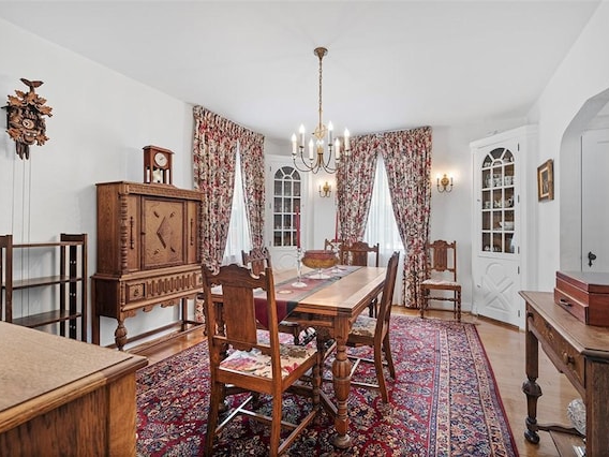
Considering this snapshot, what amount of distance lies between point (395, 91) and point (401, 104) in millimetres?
428

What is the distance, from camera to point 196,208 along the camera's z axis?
3.81 m

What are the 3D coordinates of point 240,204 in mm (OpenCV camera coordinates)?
(-981, -373, 5087)

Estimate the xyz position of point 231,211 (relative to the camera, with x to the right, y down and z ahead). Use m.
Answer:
(-1.04, -0.24, 4.70)

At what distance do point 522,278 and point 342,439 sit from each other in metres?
3.13

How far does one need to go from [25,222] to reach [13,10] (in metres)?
1.53

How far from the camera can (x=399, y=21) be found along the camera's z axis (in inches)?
92.3

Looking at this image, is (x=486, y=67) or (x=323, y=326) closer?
(x=323, y=326)

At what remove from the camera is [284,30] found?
2490 mm

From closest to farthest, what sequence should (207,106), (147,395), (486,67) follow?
(147,395)
(486,67)
(207,106)

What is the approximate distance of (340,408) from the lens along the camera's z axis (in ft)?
6.09

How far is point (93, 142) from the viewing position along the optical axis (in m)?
3.14

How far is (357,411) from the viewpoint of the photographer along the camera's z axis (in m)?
2.16

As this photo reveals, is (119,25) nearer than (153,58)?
Yes

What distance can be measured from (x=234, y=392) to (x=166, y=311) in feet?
7.23

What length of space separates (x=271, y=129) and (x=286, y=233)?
1.72 m

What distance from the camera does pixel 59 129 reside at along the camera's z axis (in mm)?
2874

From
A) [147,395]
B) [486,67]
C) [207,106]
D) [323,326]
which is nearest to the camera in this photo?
[323,326]

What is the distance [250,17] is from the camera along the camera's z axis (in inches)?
92.5

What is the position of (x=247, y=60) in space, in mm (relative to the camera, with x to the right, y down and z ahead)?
(-513, -1510, 2960)

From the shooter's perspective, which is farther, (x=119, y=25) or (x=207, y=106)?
(x=207, y=106)

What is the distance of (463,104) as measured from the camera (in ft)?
12.8

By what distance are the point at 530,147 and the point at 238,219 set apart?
13.0ft
